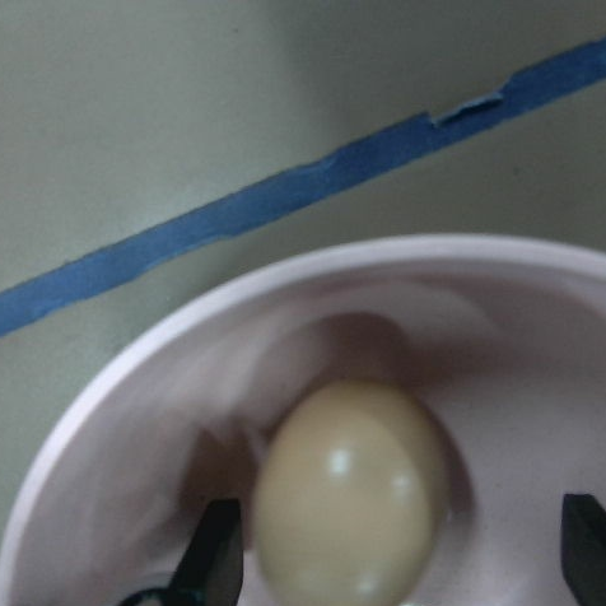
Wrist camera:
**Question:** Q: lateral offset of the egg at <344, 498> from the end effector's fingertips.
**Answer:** 0.015 m to the left

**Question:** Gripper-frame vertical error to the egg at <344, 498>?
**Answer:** 0.013 m up

